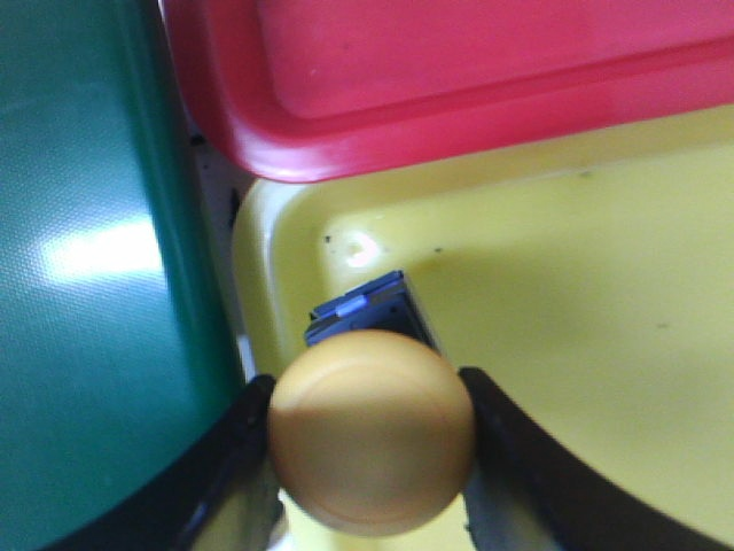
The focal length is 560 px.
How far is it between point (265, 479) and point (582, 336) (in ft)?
0.47

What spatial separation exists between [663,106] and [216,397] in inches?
5.87

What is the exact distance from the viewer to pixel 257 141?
0.17m

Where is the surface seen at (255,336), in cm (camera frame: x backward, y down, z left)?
(-18.0, 2.4, 3.5)

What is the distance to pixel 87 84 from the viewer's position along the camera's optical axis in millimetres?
135

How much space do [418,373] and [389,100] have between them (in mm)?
124

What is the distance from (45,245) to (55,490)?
0.204 ft

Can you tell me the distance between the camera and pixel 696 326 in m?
0.20

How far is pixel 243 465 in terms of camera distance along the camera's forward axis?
83 mm

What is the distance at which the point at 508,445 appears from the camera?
0.08 metres

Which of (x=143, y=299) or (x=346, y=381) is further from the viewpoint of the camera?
(x=143, y=299)

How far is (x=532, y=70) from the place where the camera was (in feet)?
0.64

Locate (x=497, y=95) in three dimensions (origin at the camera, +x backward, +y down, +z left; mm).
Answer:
(-177, -52, -42)

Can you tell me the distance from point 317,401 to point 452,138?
3.92 inches

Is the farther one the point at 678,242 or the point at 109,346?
the point at 678,242

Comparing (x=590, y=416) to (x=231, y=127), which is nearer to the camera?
(x=231, y=127)

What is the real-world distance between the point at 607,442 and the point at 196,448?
169mm

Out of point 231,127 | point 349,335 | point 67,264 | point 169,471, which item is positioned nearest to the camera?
point 169,471

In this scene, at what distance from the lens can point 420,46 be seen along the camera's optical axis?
0.644 feet

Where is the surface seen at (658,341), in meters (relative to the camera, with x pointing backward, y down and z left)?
(-0.202, 0.028, -0.105)

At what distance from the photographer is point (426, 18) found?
196mm

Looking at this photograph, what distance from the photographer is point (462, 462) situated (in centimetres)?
9.6

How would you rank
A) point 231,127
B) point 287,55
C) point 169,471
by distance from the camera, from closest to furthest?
point 169,471 < point 231,127 < point 287,55
